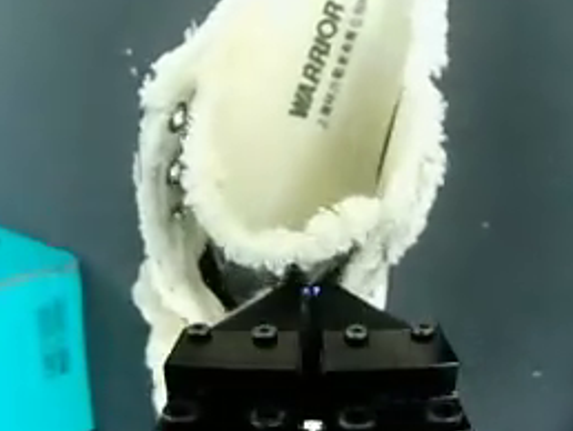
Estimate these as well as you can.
[request] how far between pixel <487, 65> and pixel <121, 178>
Use cm. A rough figure will do. Tell me briefly.
[reply] Roughly 20 cm in a straight line.
[request] How far does pixel <549, 34> lie from the point of view of this shot, in cm? A rough figure will do. Tell me briefly.
[reply] 18 cm or so.
[request] how much deeper in the frame is pixel <72, 369> than pixel <487, 65>
Use cm. A rough figure will do. Tell me briefly.
[reply] Approximately 8 cm.
[request] How far off is pixel <47, 138> from whoever took this picture, in cm? A rough figure will do. Tell me briefly.
[reply] 27 cm from the camera.
[request] In this picture, how far from the camera is pixel <365, 27>, in cm? A rough figure will do. Tell me briefly.
[reply] It's 14 cm away.
[request] Tell me how far it is between pixel <47, 138> and pixel <549, 34>. Use cm. A rough figure will do. Tell me briefly.
[reply] Around 29 cm.
[request] What's the length of the vector from pixel <258, 412> to pixel <365, 27>, in cm? A rough figure will do. Tell me briefly.
[reply] They're about 12 cm apart.
